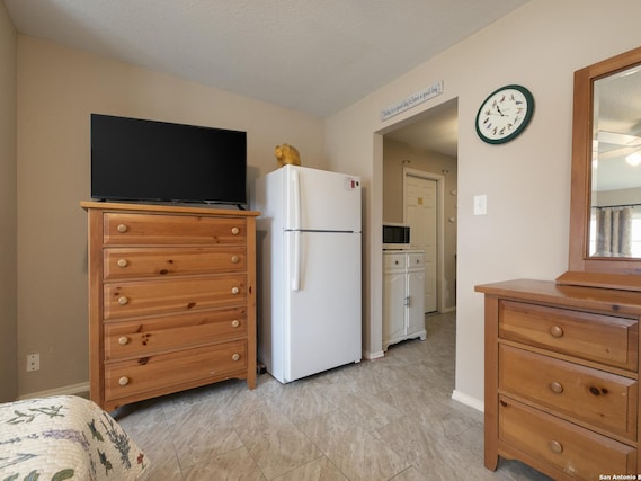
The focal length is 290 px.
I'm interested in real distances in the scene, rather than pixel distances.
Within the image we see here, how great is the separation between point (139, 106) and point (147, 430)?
227 centimetres

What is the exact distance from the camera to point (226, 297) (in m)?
2.05

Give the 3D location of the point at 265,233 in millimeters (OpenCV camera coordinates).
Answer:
(-452, -56, 2436)

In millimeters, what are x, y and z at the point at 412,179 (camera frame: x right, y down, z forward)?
(1325, -863, 4026)

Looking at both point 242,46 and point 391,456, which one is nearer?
point 391,456

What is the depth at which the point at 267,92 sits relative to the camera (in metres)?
2.67

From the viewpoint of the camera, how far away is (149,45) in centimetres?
207

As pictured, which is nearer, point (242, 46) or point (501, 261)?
point (501, 261)

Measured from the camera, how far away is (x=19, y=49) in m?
1.99

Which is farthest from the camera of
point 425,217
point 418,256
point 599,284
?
point 425,217

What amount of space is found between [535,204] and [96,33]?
9.57 feet

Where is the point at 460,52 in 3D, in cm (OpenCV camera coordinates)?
(95, -127, 189)

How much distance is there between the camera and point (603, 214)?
129 centimetres

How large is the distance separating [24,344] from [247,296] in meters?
1.44

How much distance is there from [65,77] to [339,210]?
214 cm

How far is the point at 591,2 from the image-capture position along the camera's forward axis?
52.0 inches

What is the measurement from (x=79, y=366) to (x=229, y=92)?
2466 millimetres

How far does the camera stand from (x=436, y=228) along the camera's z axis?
4.29 m

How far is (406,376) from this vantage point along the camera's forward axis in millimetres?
2252

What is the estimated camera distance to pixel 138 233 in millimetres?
1795

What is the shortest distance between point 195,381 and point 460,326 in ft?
5.89

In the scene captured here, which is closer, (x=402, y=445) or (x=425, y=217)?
(x=402, y=445)

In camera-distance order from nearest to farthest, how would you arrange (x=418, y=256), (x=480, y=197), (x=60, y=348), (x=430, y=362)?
(x=480, y=197) → (x=60, y=348) → (x=430, y=362) → (x=418, y=256)
